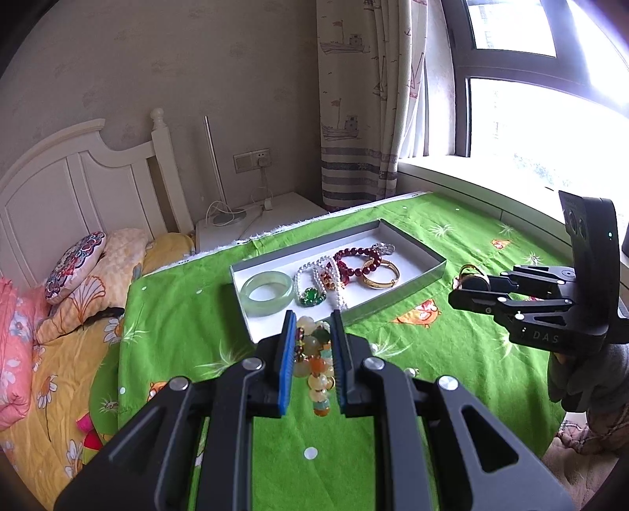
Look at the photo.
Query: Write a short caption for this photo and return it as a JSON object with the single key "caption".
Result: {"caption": "Black grippers handling jewellery over a green cloth in a bedroom"}
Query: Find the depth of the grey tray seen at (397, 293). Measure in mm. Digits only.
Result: 294
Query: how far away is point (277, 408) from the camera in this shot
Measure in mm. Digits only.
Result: 64
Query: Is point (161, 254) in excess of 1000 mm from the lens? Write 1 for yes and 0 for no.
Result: 0
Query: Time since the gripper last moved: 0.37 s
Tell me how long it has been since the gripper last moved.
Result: It has been 0.37 s since the gripper last moved.
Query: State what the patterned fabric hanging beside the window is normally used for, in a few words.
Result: Blocking light and giving privacy.
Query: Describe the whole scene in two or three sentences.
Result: A bedroom with a white headboard, floral bedding and pillows sits beside a bright window with a patterned curtain. In front, a surface covered with a bright green cloth holds a shallow tray of bracelets and other jewellery. Black gripper jaws in the foreground hold a beaded bracelet, while another black gripper on the right holds what looks like a ring or bangle.
